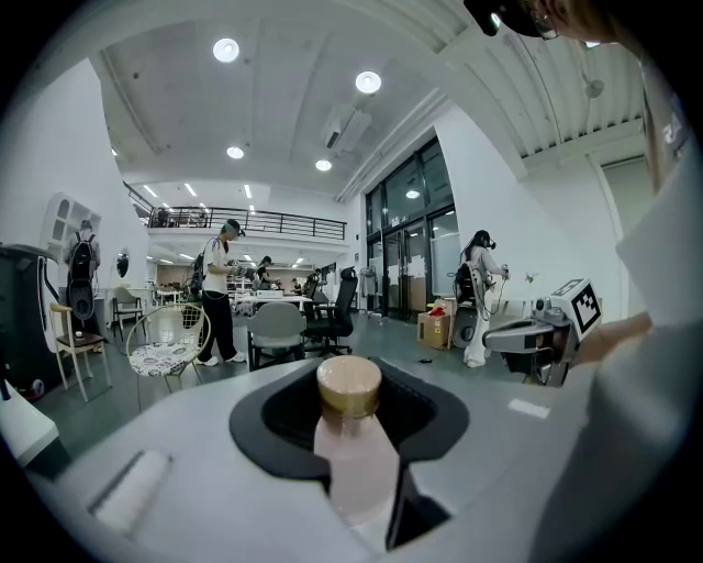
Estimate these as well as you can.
1. Where along the depth axis is the point at 405,253, counting from the camera?
13.9 feet
2. Based on this photo, what's the distance between the point at 475,192 and the point at 345,335?
10.0 feet
3. What's the z-distance of the point at 475,192 from the camera?
7.3 feet
